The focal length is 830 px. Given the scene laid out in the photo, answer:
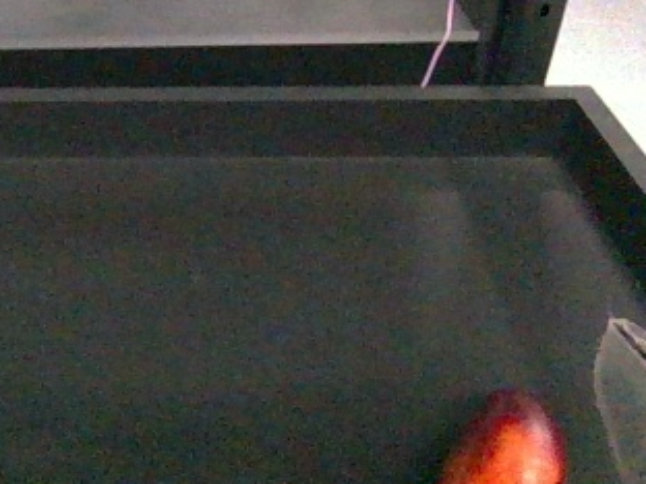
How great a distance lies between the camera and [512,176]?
0.859 metres

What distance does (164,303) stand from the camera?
67.5cm

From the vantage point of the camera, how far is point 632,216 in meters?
0.758

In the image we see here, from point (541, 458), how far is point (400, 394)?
0.125m

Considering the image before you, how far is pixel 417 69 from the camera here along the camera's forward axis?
898 mm

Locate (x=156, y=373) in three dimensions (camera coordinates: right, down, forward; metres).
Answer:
(-0.125, 0.098, 0.619)

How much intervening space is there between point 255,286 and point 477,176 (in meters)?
0.279

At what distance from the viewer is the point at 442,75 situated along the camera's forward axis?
90.6cm

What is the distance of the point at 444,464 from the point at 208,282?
241 mm

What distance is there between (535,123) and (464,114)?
7.2cm

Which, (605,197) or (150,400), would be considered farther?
(605,197)

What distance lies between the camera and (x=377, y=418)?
603mm

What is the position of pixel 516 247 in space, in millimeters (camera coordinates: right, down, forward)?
(169, 3, 774)

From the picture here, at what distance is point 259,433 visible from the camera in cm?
58.5

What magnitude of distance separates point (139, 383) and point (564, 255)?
1.290 ft

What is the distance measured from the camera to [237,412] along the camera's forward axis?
0.598m

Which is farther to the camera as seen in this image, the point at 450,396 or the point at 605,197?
the point at 605,197

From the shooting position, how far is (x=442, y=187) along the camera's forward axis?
2.748 feet

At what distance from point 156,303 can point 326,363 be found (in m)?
0.146

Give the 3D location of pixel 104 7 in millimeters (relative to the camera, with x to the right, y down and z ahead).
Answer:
(-299, -323, 1084)
